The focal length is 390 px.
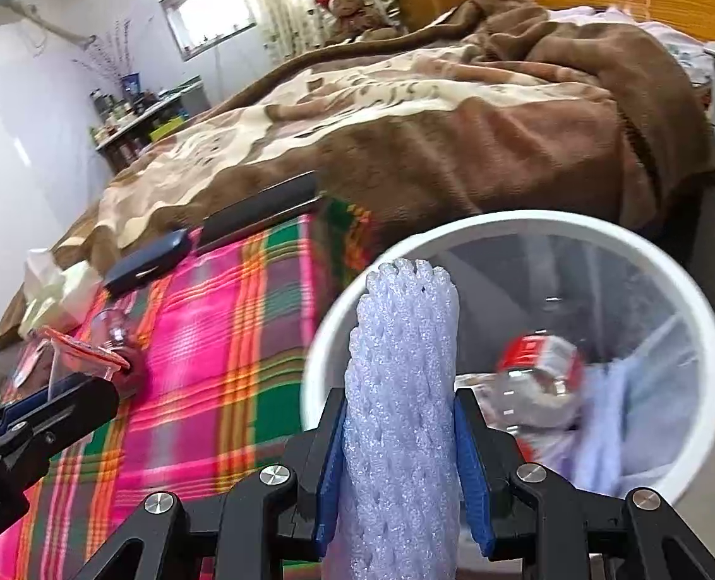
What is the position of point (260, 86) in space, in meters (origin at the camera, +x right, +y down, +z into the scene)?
(-0.406, -0.818, 1.389)

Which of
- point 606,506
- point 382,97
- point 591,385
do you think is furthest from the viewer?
point 382,97

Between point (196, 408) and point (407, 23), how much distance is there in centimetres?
258.6

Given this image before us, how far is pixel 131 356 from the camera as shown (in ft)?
0.892

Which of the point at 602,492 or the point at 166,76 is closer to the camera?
the point at 602,492

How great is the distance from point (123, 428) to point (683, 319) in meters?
0.395

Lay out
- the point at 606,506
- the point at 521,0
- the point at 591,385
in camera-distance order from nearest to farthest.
the point at 606,506 < the point at 591,385 < the point at 521,0

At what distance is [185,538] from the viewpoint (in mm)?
62

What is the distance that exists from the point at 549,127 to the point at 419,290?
57.3 centimetres

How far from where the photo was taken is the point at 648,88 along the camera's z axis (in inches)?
17.49

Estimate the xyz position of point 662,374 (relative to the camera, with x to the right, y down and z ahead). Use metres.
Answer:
(0.189, 0.052, 0.184)

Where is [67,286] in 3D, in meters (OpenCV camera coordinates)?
(-0.399, -0.009, 0.424)

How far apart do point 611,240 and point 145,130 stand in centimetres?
271.1

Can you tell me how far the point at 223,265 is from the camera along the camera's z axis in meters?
0.375

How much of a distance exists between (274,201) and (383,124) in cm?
28.3

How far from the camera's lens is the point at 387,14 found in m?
2.047

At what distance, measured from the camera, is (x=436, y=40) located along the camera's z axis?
1.245 meters

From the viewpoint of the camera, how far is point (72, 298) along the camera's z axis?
1.383ft

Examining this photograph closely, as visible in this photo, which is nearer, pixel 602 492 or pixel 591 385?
pixel 602 492

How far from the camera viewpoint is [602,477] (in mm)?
173

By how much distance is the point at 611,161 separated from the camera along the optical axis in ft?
1.683

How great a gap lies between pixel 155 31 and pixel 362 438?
2.956 metres
